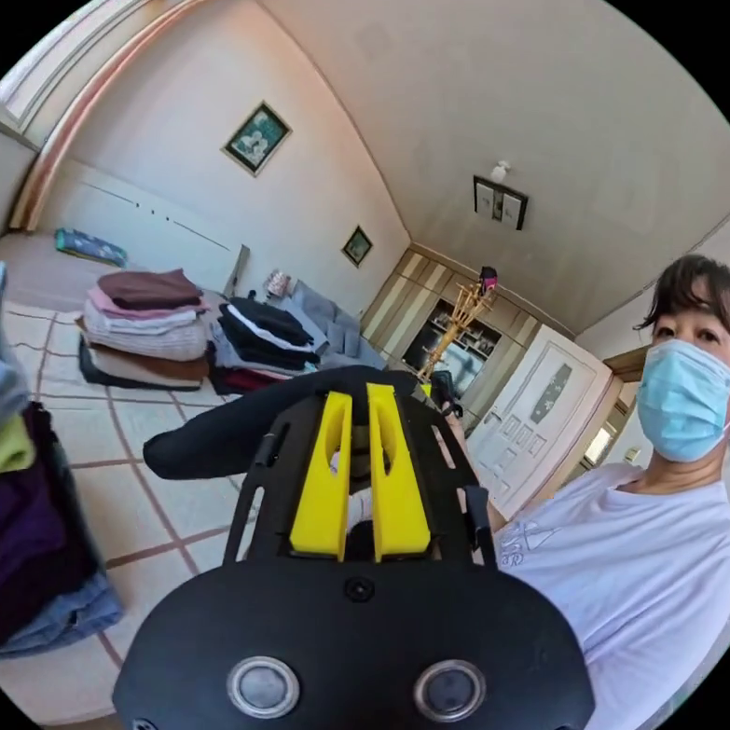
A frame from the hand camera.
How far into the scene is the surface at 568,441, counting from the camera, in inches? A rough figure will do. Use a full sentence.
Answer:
Along the camera's viewing axis, the surface at 568,441 is 96 inches out.
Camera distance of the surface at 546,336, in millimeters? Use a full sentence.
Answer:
The camera is separated from the surface at 546,336 by 2791 millimeters.
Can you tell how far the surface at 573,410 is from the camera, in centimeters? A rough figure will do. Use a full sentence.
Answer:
In camera coordinates, the surface at 573,410 has a depth of 248 centimeters.
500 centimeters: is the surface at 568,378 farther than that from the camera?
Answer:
No
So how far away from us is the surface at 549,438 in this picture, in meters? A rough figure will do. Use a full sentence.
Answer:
From where the picture was taken, the surface at 549,438 is about 2.56 meters away.
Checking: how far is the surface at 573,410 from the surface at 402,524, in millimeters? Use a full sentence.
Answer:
The straight-line distance between the surface at 573,410 and the surface at 402,524 is 3472 millimeters.
